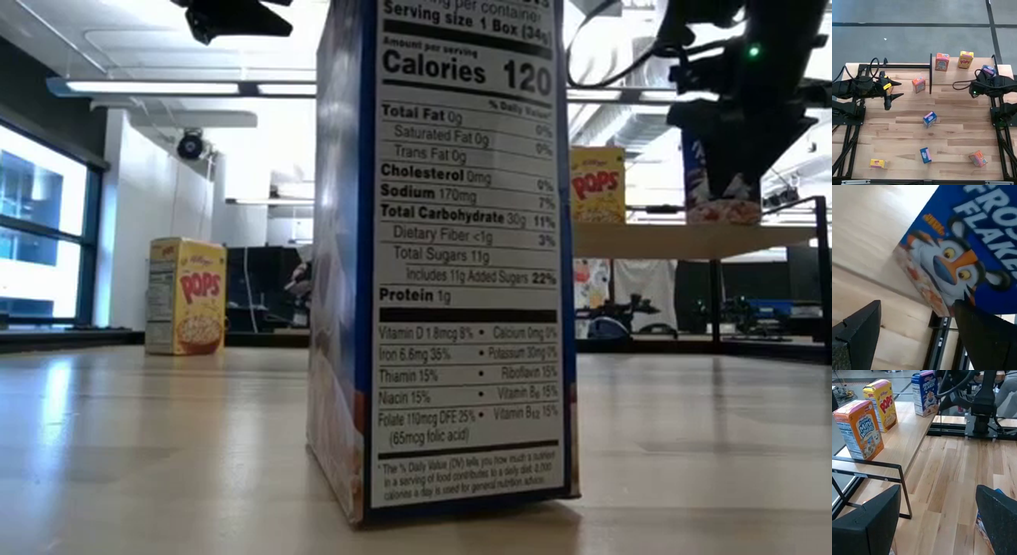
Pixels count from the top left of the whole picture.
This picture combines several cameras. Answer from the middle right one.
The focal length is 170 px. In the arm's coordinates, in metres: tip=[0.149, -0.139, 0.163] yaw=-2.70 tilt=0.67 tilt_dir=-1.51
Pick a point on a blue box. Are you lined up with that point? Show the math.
Blue box: pixel (983, 241)
Where the gripper would land, going straight down: (879, 315)
Gap right in the picture ≈ 0.009 m
Gap up in the picture ≈ 0.023 m
Picture right, in the arm's axes = (cos(yaw), sin(yaw)) = (cos(-2.70), sin(-2.70)) = (-0.904, -0.427)
Picture up, in the arm's axes = (-sin(yaw), cos(yaw)) = (0.427, -0.904)
Move = gap right × picture right + gap up × picture up = 0.009 × (-0.904, -0.427) + 0.023 × (0.427, -0.904) = (0.002, -0.025) m
Goal = tip + move = (0.149, -0.139) + (0.002, -0.025) = (0.151, -0.164) m
Distance to move = √(0.002² + (-0.025)²) = 0.025 m
Lined up (within 0.02 m)? 0.025 ≥ 0.02, so no
